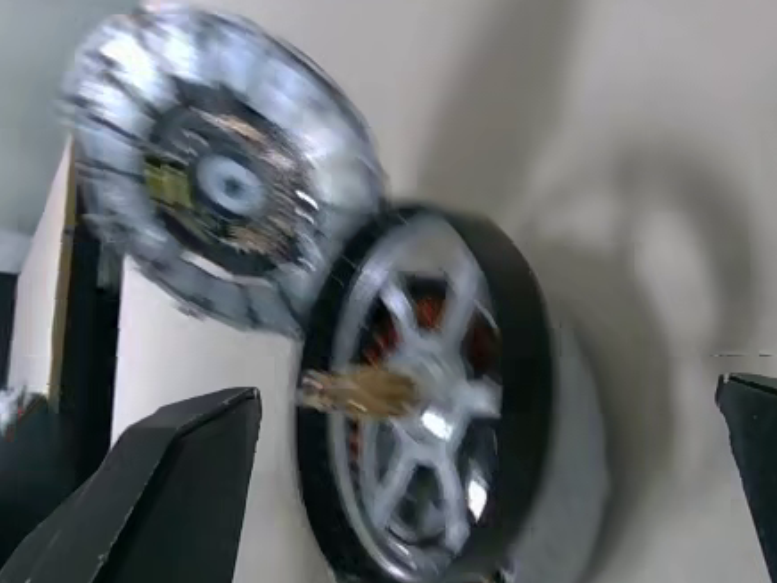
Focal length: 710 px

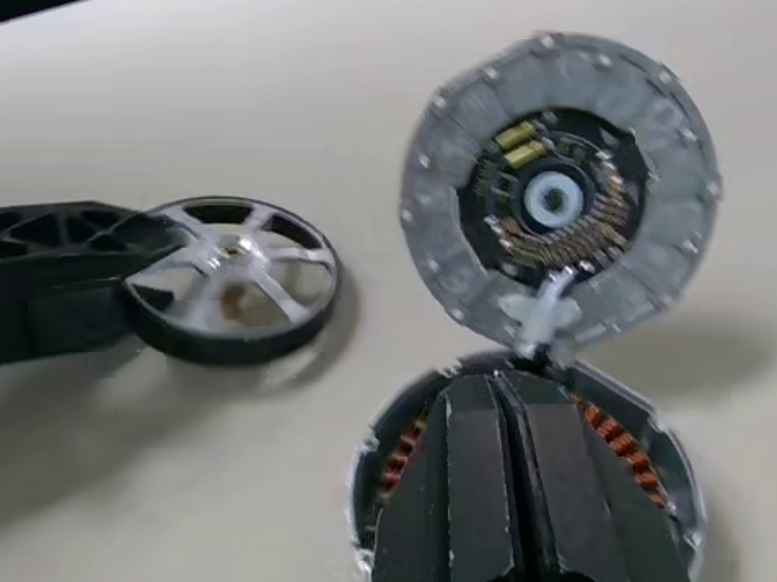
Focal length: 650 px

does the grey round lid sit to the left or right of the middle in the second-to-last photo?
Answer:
Left.
